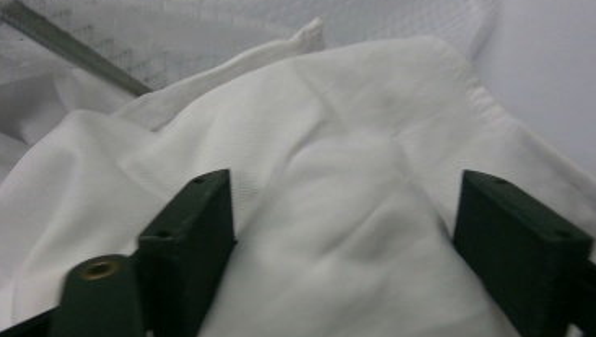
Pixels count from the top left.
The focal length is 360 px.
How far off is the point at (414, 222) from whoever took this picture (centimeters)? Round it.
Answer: The camera is 13 centimeters from the point at (414, 222).
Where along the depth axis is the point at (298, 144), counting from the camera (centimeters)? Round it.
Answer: I'd say 17 centimeters.
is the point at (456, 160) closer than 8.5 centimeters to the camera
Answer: no
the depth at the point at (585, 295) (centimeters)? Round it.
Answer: Close to 7 centimeters.
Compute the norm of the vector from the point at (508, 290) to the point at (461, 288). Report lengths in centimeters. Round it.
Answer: I get 2 centimeters.
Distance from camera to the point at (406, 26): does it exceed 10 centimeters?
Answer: yes
